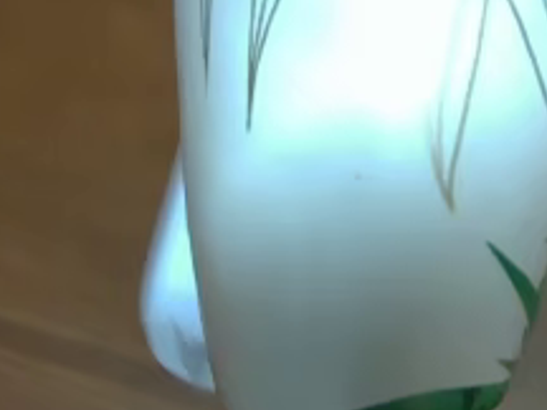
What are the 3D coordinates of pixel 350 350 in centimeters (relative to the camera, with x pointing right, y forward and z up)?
(0.6, 6.2, -1.1)

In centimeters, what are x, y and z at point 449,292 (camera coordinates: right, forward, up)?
(1.4, 6.2, -0.7)

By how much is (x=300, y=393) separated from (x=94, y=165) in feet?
0.878

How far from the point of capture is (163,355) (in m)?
0.255

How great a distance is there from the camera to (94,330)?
0.294 m

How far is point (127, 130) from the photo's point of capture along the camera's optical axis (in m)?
0.326

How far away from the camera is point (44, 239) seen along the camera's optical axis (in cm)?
30.9

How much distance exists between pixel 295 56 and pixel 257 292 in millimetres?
18

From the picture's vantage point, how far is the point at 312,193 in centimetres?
6.3

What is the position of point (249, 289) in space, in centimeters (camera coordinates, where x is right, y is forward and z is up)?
(-0.2, 6.6, -0.7)

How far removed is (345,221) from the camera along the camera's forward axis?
6.2 centimetres

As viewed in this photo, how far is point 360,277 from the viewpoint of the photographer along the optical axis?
0.203ft

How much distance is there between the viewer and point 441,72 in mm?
62

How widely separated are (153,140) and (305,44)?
0.266 meters

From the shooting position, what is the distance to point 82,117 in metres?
0.329
